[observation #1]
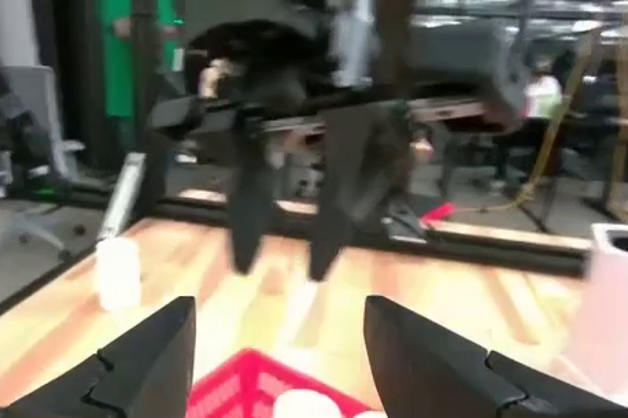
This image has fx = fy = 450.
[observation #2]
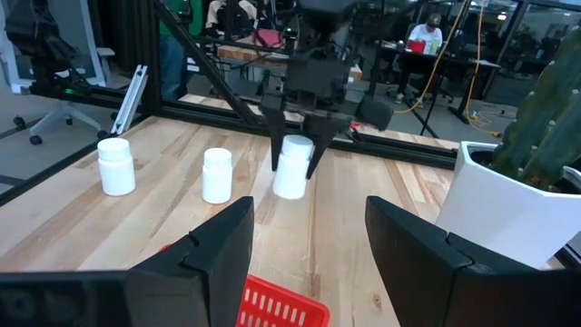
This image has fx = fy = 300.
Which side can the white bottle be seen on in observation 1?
Left

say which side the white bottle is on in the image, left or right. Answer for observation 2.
Left

